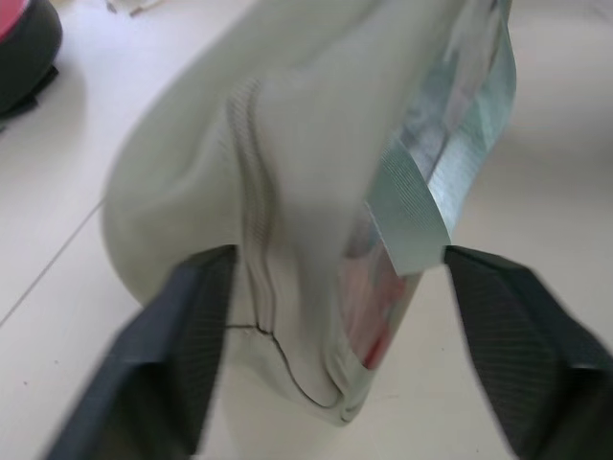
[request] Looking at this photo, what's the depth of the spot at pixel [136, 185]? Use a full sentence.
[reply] The camera's distance to the spot at pixel [136, 185] comes out to 9.6 cm.
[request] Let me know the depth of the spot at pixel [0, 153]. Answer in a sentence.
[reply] The distance from the camera to the spot at pixel [0, 153] is 32.8 cm.
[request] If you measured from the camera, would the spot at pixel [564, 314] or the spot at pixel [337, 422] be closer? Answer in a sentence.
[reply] Of the spot at pixel [564, 314] and the spot at pixel [337, 422], the one in front from the camera's view is the spot at pixel [564, 314].
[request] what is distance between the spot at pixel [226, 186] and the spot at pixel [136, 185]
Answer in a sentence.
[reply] From the spot at pixel [226, 186] to the spot at pixel [136, 185] it is 2.3 cm.
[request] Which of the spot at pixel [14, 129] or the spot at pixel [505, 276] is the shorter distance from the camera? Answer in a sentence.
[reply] Of the spot at pixel [14, 129] and the spot at pixel [505, 276], nearest the camera position is the spot at pixel [505, 276].
